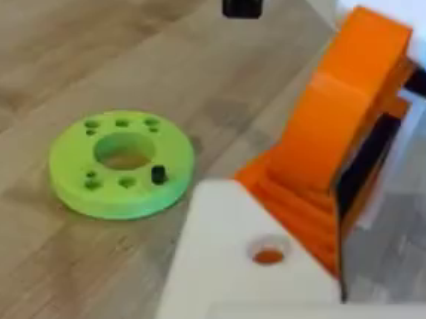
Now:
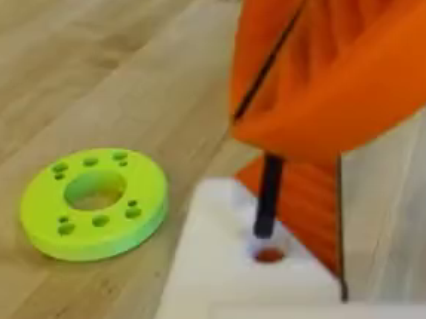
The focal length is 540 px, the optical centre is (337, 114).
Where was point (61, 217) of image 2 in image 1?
[88, 171]
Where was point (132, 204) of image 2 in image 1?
[159, 169]
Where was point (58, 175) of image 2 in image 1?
[90, 131]
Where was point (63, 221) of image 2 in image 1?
[89, 176]
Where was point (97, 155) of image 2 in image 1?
[129, 116]
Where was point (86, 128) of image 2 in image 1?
[119, 88]
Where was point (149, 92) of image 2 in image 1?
[183, 63]
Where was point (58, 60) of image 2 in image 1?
[98, 18]
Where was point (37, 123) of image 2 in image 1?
[72, 76]
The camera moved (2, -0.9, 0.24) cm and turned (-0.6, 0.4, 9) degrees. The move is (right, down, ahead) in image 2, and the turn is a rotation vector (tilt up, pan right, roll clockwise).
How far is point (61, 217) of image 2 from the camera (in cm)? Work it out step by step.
Match in image 1: (88, 171)
Lens distortion: small
With the camera's turn undone = (88, 171) rotated by (0.6, -0.4, -9) degrees = (95, 204)
Disparity in x = 95 - 61 = 34 px
Pixels from centre = 95 - 337 = -242 px
Depth = (focal length × move right - pixels from centre × move ahead) / disparity = (540 × 2 - (-242) × 0.24) / 34 = (1080 - (-58.08)) / 34 = 1138.08 / 34 = 33.5 cm
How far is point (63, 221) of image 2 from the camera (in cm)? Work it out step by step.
Match in image 1: (89, 176)
Lens distortion: small
With the camera's turn undone = (89, 176) rotated by (0.6, -0.4, -9) degrees = (97, 209)
Disparity in x = 97 - 63 = 34 px
Pixels from centre = 97 - 337 = -240 px
Depth = (focal length × move right - pixels from centre × move ahead) / disparity = (540 × 2 - (-240) × 0.24) / 34 = (1080 - (-57.6)) / 34 = 1137.6 / 34 = 33.5 cm
